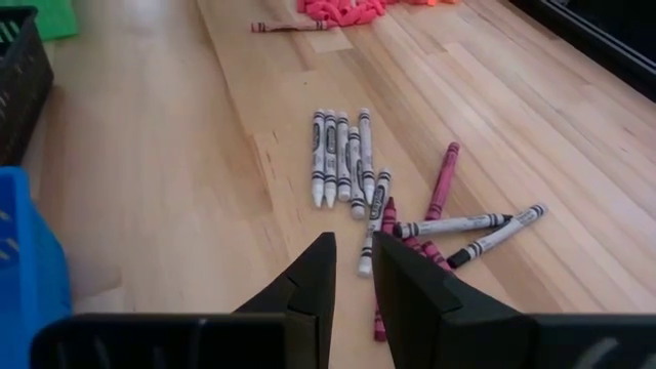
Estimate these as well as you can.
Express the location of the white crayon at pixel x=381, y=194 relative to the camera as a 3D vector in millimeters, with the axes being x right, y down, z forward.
(38, 5, 224)
